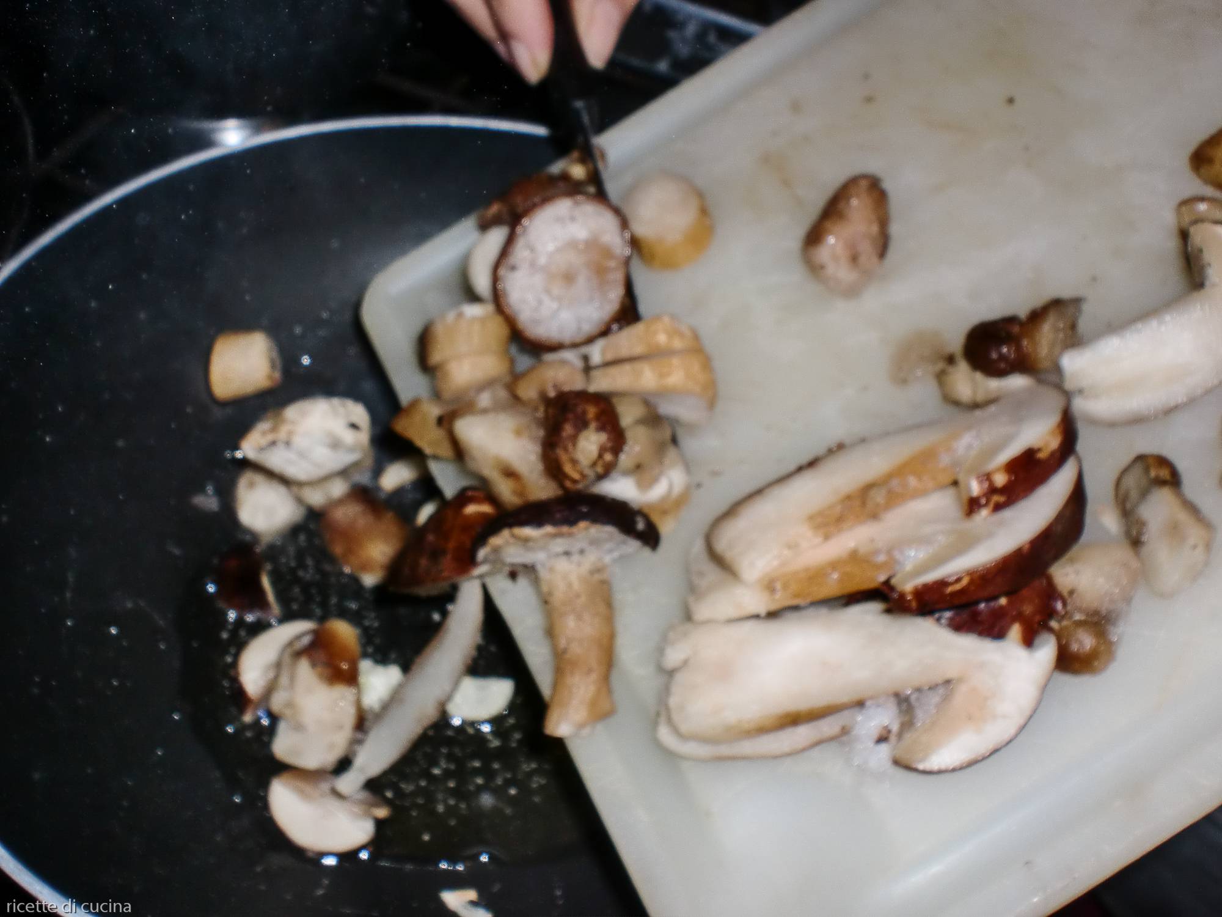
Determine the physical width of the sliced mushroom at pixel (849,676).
4.4 centimeters
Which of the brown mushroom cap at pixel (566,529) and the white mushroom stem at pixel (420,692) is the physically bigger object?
the white mushroom stem
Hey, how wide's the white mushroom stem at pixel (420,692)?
1.5 centimeters
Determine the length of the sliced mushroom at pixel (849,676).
10.6 centimeters
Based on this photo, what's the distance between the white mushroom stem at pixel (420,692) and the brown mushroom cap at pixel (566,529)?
9.4 centimeters
